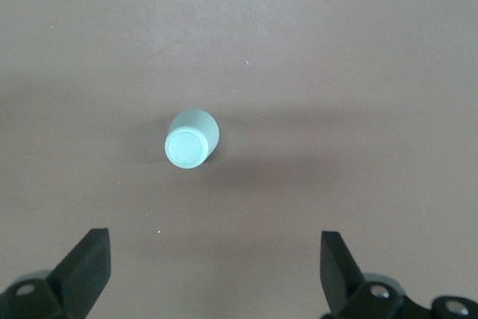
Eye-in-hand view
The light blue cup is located 11.5 in from the end effector's fingertips.
